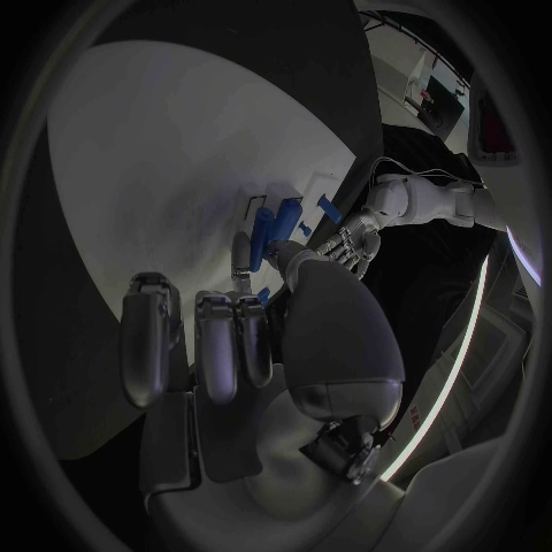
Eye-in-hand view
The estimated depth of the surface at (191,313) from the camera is 7.2in.
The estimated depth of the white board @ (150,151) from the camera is 2.2in.
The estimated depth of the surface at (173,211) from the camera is 3.5in.
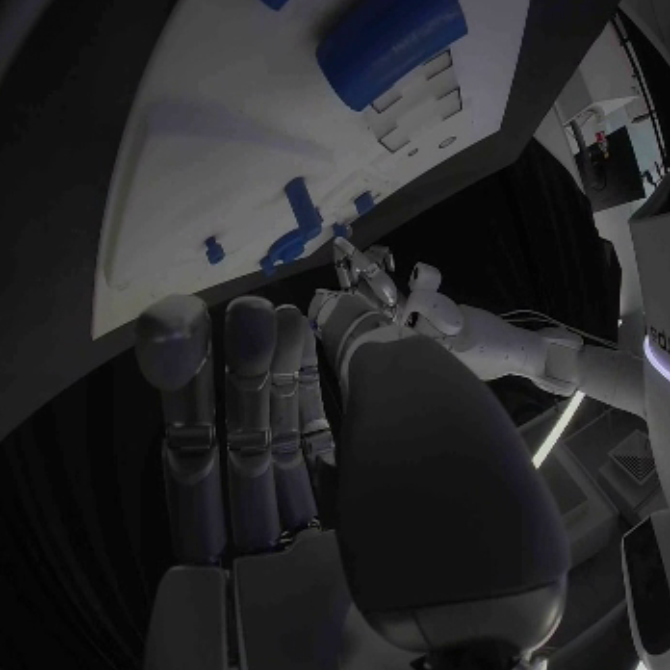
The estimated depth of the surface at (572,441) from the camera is 68.2in.
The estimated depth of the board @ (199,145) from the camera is 3.9in.
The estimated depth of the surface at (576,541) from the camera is 46.5in.
